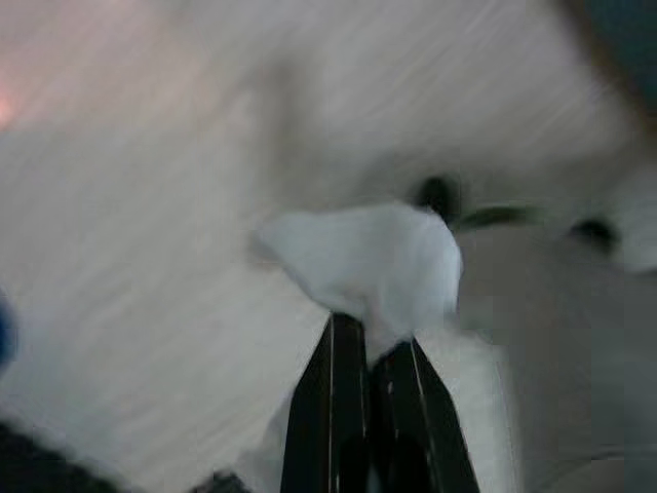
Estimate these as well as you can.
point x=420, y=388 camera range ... 3.0 in
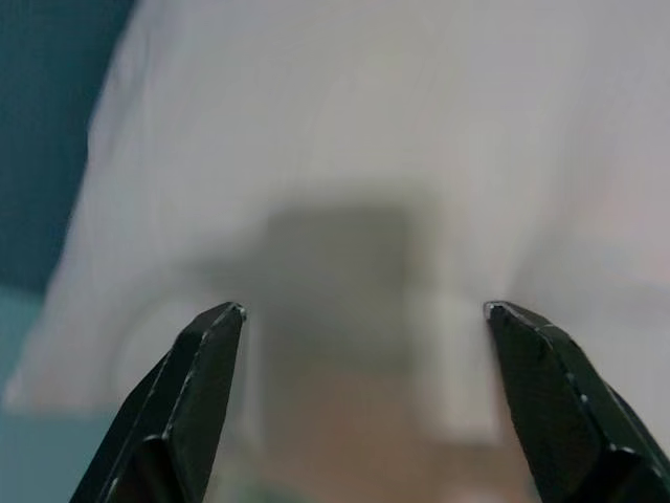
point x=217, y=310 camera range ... 4.1 in
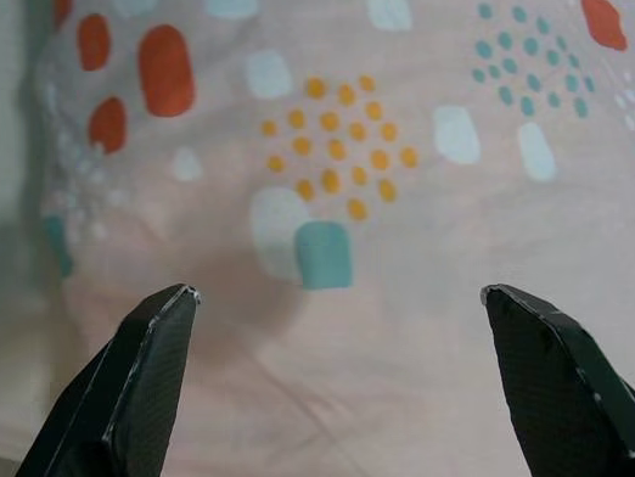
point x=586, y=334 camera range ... 3.4 in
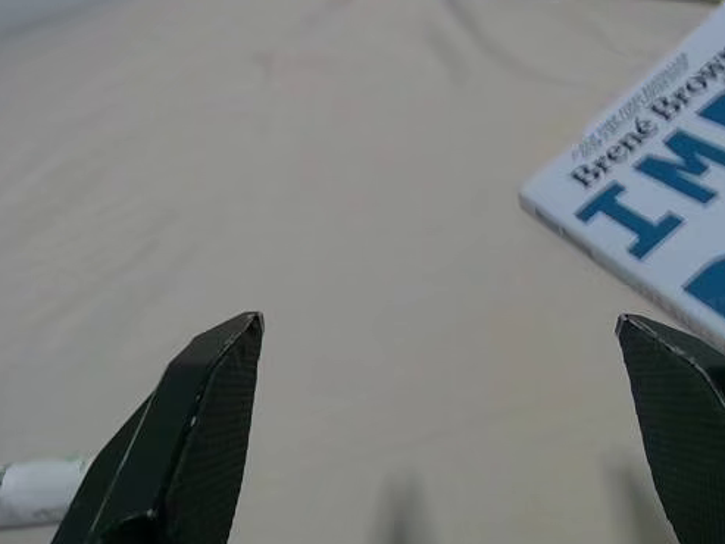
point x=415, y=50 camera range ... 17.9 in
